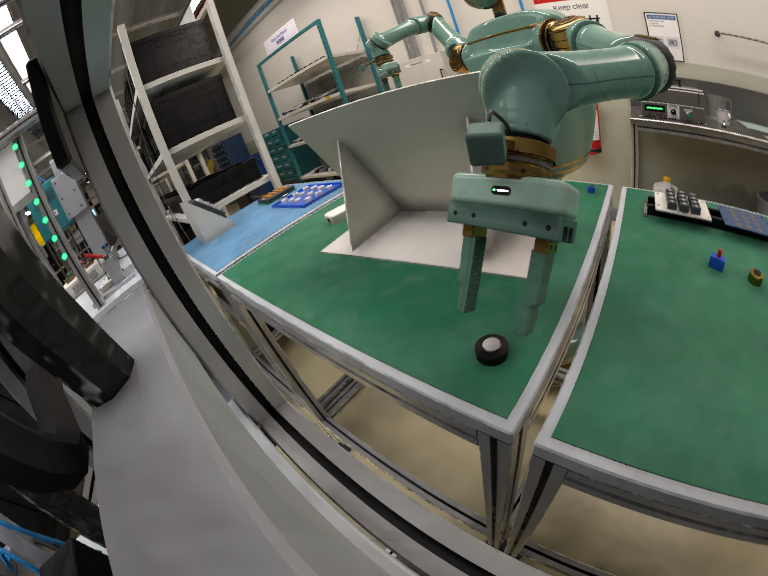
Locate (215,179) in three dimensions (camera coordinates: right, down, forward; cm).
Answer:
(-82.9, -53.4, 136.4)

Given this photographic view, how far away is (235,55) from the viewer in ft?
11.88

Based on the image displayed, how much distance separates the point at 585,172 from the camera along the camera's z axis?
192.6 centimetres

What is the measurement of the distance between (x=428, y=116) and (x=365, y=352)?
0.33m

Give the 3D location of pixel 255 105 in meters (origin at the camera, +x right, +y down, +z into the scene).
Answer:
(-1.974, -2.804, 4.093)

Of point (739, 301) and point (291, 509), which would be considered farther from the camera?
point (739, 301)

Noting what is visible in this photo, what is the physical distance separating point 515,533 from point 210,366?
598 mm

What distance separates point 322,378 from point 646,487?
1555 millimetres

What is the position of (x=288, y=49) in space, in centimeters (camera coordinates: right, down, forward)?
(-114.7, -286.5, 298.1)

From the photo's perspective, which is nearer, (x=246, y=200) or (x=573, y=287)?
(x=573, y=287)

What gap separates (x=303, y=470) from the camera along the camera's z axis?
0.23 m

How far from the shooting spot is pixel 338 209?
788 millimetres

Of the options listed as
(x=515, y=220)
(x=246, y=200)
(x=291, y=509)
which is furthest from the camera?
(x=246, y=200)

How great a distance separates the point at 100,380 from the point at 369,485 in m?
0.20

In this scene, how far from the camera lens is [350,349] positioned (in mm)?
392

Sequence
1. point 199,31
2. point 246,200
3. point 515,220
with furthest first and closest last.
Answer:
point 246,200 > point 199,31 > point 515,220

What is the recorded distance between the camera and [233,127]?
1418 millimetres

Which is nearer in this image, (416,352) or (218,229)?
(416,352)

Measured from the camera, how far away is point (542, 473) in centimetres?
25.7

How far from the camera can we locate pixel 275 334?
160.9 centimetres

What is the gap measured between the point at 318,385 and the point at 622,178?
240.1cm

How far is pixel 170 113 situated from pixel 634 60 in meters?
1.66

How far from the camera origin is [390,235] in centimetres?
61.7
